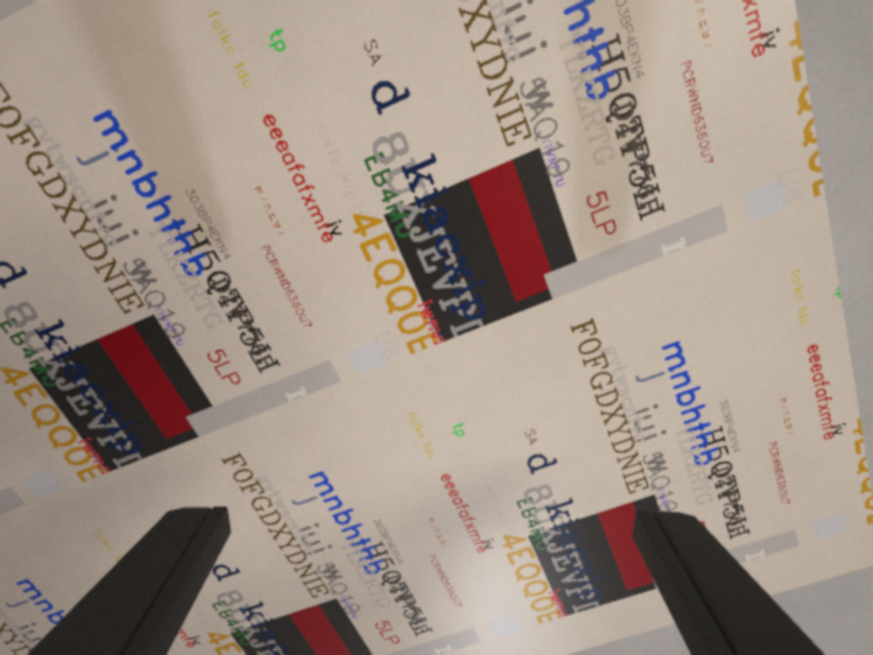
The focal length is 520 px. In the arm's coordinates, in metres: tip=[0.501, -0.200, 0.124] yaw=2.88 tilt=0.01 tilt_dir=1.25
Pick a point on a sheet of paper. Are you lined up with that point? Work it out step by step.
Sheet of paper: at (416, 313)
Going straight down, the gripper lands at: (433, 419)
Gap right in the image ~ -0.004 m
Gap up in the image ~ 0.025 m
Image right, in the arm's axes = (cos(yaw), sin(yaw)) = (cos(2.88), sin(2.88)) = (-0.966, 0.259)
Image up, in the arm's axes = (-sin(yaw), cos(yaw)) = (-0.259, -0.966)
Move = gap right * image right + gap up * image up = -0.004 * (-0.966, 0.259) + 0.025 * (-0.259, -0.966) = (-0.003, -0.025) m
Target = tip + move = (0.501, -0.200) + (-0.003, -0.025) = (0.498, -0.225) m
Length of the move = sqrt((-0.003)**2 + (-0.025)**2) = 0.025 m
Lined up (within 0.02 m)? 0.025 >= 0.02, so no
